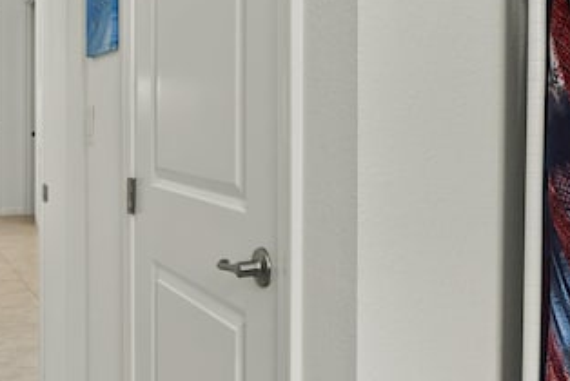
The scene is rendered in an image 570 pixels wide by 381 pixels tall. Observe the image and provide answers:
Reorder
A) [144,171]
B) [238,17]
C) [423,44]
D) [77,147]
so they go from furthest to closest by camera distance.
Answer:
1. [77,147]
2. [144,171]
3. [238,17]
4. [423,44]

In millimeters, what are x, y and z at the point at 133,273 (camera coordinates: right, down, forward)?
(-362, 196, 1989)

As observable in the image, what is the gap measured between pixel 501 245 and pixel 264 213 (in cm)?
36

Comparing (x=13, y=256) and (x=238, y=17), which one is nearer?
(x=238, y=17)

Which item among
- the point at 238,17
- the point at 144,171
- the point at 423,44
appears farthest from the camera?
the point at 144,171

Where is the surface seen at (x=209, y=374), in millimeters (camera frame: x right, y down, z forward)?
(-139, 336, 1550)

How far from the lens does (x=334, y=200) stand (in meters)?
1.07

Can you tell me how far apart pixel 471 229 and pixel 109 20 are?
1218 mm

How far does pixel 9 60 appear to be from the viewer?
8.94 metres

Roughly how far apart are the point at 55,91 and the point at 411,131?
5.30 ft

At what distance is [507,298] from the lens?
122cm

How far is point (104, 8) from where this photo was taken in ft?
6.87

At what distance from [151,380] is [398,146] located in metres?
1.04

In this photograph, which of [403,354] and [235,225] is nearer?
[403,354]

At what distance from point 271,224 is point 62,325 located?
140 centimetres

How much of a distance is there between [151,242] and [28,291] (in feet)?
12.5

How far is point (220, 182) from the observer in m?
1.47

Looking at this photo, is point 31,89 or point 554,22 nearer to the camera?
point 554,22

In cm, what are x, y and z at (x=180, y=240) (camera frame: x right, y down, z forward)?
(-21, 10, 167)

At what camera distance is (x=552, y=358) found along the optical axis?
114cm

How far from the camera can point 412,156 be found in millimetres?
1084

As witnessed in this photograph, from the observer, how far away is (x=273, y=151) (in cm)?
127

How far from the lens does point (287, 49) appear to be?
1144 mm
